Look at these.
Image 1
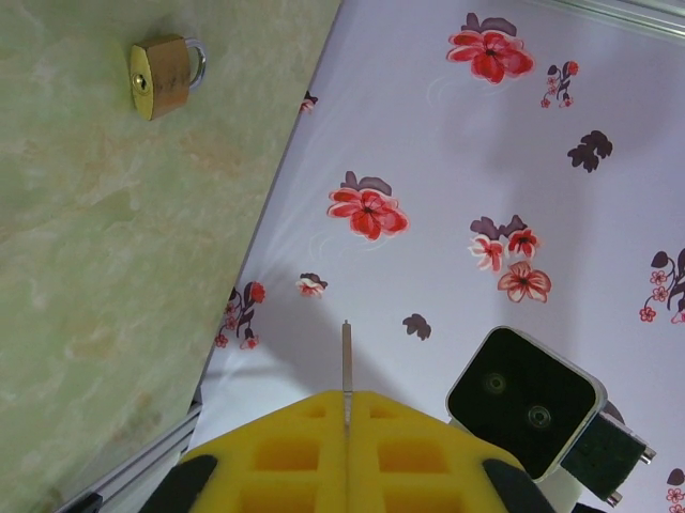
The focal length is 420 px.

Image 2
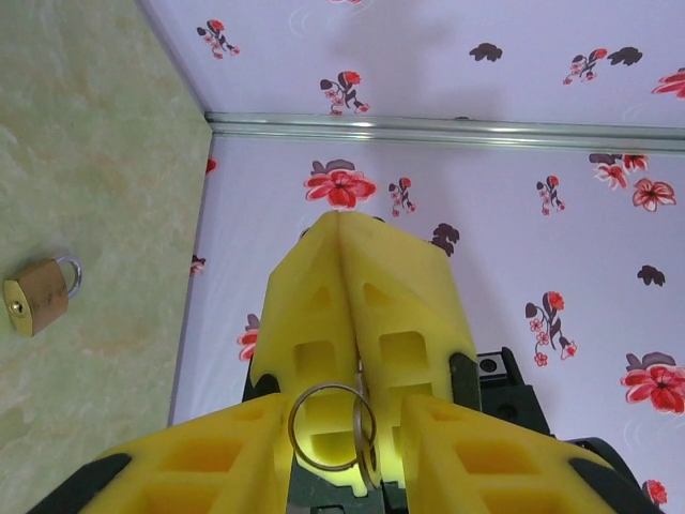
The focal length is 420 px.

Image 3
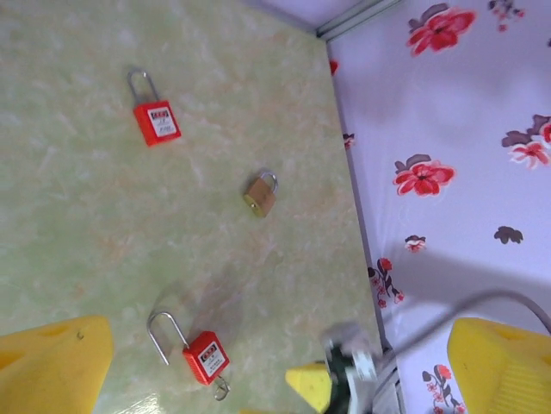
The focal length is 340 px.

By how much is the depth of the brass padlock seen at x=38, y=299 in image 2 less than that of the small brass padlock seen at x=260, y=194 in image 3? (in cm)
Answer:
18.7
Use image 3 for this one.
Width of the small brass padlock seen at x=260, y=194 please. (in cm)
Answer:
4.8
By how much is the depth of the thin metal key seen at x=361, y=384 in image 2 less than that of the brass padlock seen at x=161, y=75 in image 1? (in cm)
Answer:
17.9
